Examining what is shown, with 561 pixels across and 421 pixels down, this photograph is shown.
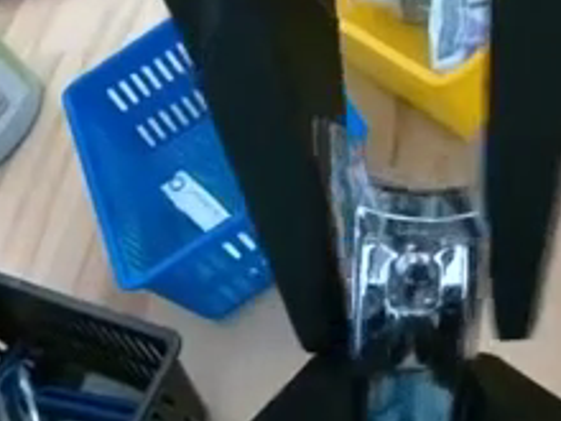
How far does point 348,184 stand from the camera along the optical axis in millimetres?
101

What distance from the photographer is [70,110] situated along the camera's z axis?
1.345 feet

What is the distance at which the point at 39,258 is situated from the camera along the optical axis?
0.449 metres

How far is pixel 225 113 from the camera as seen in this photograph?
0.100 m

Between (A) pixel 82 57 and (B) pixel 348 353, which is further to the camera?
(A) pixel 82 57

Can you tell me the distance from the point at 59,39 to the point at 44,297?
0.956 ft

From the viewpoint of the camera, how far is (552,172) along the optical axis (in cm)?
8.8

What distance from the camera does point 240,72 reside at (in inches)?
3.90

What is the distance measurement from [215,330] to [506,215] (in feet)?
0.930

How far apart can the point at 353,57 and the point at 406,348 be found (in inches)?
12.20

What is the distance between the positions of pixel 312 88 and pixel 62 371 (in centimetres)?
31.1

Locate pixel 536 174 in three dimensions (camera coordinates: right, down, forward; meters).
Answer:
(0.028, -0.004, 0.089)

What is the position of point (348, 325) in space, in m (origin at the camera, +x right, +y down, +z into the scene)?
(0.008, 0.014, 0.097)

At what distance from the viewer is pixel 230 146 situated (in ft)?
0.328

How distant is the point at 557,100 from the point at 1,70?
472 millimetres

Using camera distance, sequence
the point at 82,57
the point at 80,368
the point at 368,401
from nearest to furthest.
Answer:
the point at 368,401 < the point at 80,368 < the point at 82,57

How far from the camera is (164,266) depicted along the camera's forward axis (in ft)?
1.042

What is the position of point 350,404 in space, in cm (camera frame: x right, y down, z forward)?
(0.8, 2.1, 8.9)

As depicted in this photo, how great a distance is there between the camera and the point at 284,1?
3.94 inches

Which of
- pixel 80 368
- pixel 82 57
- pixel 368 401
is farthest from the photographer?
pixel 82 57

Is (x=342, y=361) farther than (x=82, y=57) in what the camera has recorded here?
No
